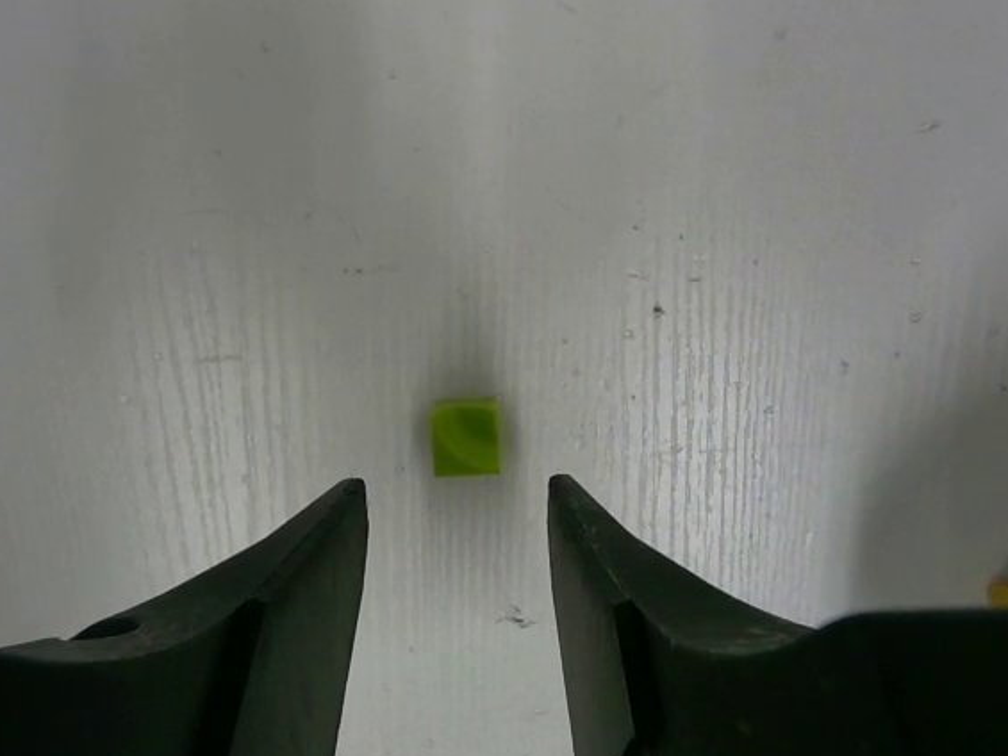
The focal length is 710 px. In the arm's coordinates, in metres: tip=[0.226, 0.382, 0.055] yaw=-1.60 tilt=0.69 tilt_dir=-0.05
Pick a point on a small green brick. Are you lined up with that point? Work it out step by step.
Small green brick: at (464, 423)
Where the gripper would land if lowered vertically: (458, 465)
Error right in the image ≈ 0.002 m
Error up in the image ≈ 0.010 m
Image right, in the arm's axes = (cos(yaw), sin(yaw)) = (cos(-1.60), sin(-1.60)) = (-0.029, -1.000)
Image up, in the arm's axes = (-sin(yaw), cos(yaw)) = (1.000, -0.029)
Move = error right × image right + error up × image up = 0.002 × (-0.029, -1.000) + 0.010 × (1.000, -0.029) = (0.010, -0.002) m
Goal = tip + move = (0.226, 0.382) + (0.010, -0.002) = (0.236, 0.380) m
Length of the move = √(0.010² + (-0.002)²) = 0.010 m
Lined up (within 0.02 m)? 0.010 < 0.02, so yes
